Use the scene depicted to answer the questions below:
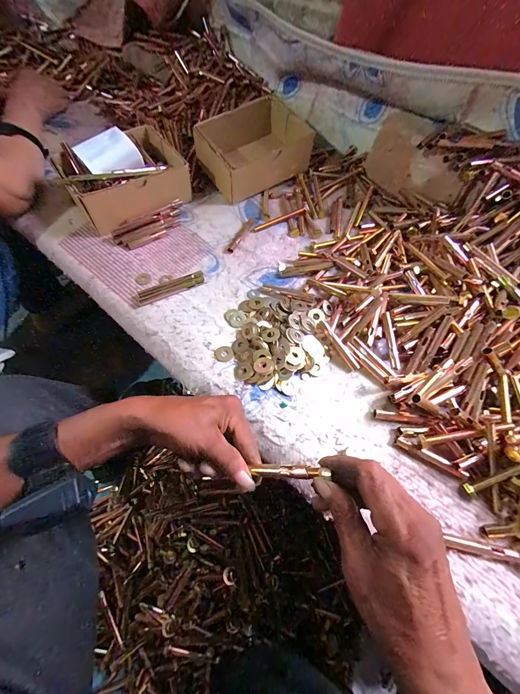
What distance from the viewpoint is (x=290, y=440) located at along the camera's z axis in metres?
0.35

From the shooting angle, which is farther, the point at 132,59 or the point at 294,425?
the point at 132,59

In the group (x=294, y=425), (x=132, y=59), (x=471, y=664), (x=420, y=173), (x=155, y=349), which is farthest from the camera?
(x=132, y=59)

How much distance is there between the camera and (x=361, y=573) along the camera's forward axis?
0.635 ft

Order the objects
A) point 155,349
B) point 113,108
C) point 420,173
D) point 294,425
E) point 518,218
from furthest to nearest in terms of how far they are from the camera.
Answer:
point 113,108 → point 420,173 → point 518,218 → point 155,349 → point 294,425

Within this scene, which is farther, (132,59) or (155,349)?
(132,59)

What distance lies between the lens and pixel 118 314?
0.44 metres

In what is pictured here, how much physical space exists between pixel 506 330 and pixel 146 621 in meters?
0.81

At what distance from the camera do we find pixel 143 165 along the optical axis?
0.51 meters

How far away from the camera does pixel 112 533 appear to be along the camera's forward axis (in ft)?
2.13

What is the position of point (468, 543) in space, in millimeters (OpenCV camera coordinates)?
(216, 203, 298)

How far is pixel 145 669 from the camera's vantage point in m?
0.56

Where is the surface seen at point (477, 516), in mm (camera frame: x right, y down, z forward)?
(241, 187, 319)

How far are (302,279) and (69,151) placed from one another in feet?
1.39

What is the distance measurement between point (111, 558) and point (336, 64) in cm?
107.9

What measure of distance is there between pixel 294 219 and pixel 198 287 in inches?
8.84

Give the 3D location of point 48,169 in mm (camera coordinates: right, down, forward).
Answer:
(-385, -324, 526)

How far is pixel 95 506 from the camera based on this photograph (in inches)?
27.88

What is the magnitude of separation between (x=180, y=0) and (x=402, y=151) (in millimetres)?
641

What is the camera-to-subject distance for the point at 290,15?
0.60 m

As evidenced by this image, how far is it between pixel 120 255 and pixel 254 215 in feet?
0.80

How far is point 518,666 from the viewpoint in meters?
0.26

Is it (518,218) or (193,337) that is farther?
(518,218)
